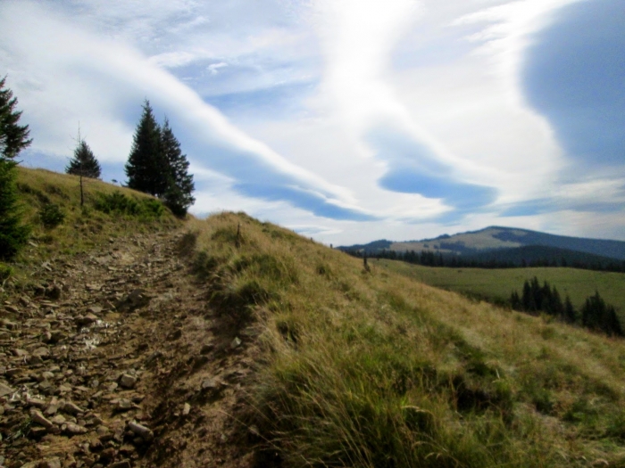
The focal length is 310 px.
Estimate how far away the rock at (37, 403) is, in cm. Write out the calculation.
Opposite edges: (25, 400), (45, 404)
Real size ≈ 22.3 cm
Size in pixels = sqrt((45 - 25)^2 + (404 - 400)^2) = 20 px
Depth = focal length * real size / size in pixels = 310 * 22.3 / 20 = 345.6 cm
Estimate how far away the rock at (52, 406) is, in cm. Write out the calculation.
Opposite edges: (56, 397), (47, 415)
Real size ≈ 21.8 cm
Size in pixels = sqrt((56 - 47)^2 + (415 - 397)^2) = 20 px
Depth = focal length * real size / size in pixels = 310 * 21.8 / 20 = 337.9 cm
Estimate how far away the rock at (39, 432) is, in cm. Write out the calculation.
Opposite edges: (28, 432), (47, 432)
Real size ≈ 18.1 cm
Size in pixels = 47 - 28 = 19 px
Depth = focal length * real size / size in pixels = 310 * 18.1 / 19 = 295.3 cm
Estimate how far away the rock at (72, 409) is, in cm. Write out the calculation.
Opposite edges: (63, 403), (83, 413)
Real size ≈ 23.9 cm
Size in pixels = sqrt((83 - 63)^2 + (413 - 403)^2) = 22 px
Depth = focal length * real size / size in pixels = 310 * 23.9 / 22 = 336.8 cm
